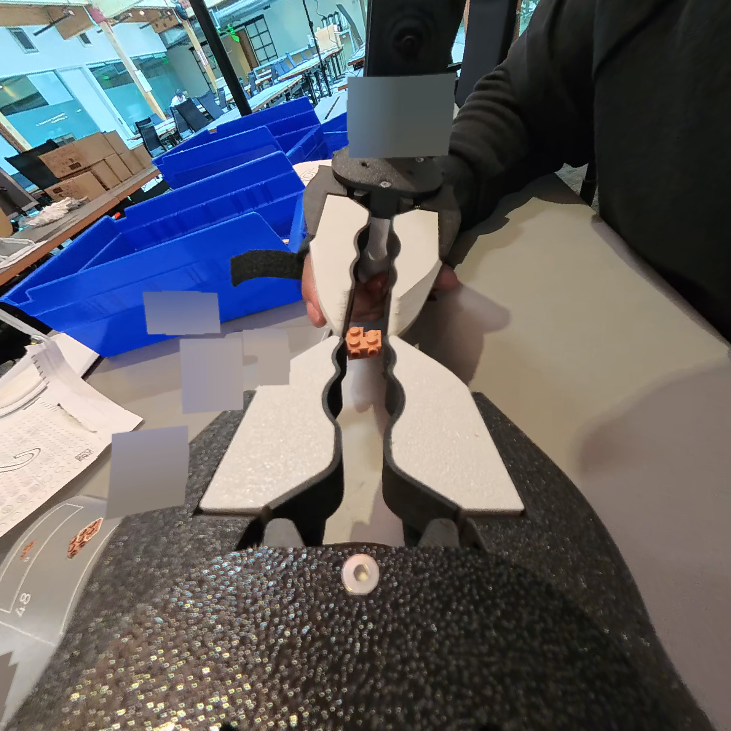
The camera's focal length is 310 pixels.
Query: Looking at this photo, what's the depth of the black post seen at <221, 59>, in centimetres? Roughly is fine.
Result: about 112cm
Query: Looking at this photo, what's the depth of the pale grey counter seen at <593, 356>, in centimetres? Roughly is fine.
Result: about 20cm
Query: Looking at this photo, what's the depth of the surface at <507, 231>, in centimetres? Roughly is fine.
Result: about 32cm
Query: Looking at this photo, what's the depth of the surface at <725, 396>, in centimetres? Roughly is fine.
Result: about 16cm
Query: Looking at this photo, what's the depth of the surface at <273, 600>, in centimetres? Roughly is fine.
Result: about 5cm
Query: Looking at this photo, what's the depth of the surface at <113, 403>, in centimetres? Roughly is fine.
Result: about 31cm
